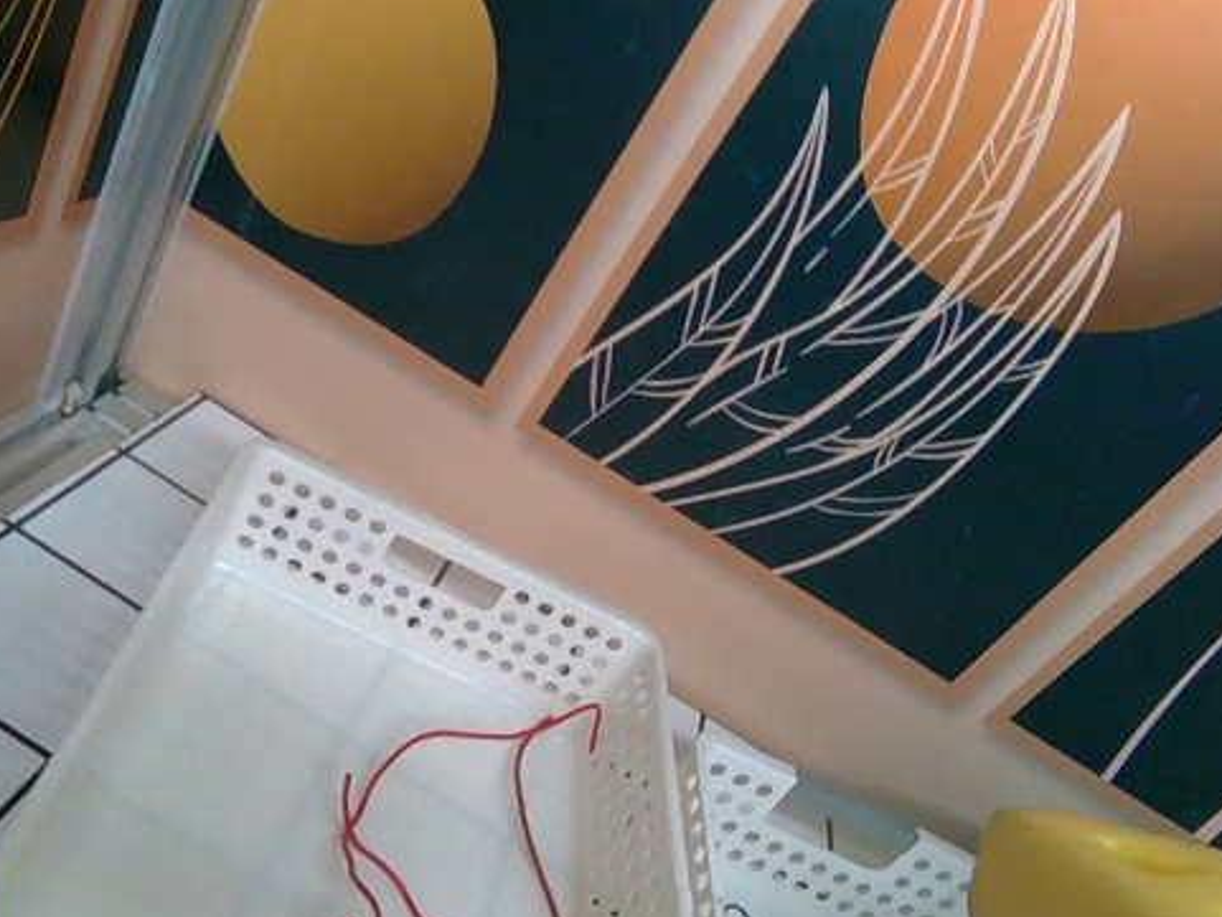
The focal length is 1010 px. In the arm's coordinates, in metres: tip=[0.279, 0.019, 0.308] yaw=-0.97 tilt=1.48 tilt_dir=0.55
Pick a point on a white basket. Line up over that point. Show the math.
White basket: pixel (171, 890)
Spot straight below the gripper: below the picture
Offset right in the picture ≈ 0.023 m
Offset up in the picture ≈ 0.191 m
Picture right, in the arm's axes = (cos(yaw), sin(yaw)) = (cos(-0.97), sin(-0.97)) = (0.565, -0.825)
Picture up, in the arm's axes = (-sin(yaw), cos(yaw)) = (0.825, 0.565)
Move = offset right × picture right + offset up × picture up = 0.023 × (0.565, -0.825) + 0.191 × (0.825, 0.565) = (0.171, 0.089) m
Goal = tip + move = (0.279, 0.019) + (0.171, 0.089) = (0.450, 0.108) m
Length of the move = √(0.171² + 0.089²) = 0.193 m
Already lined up (within 0.02 m)? 0.193 ≥ 0.02, so no
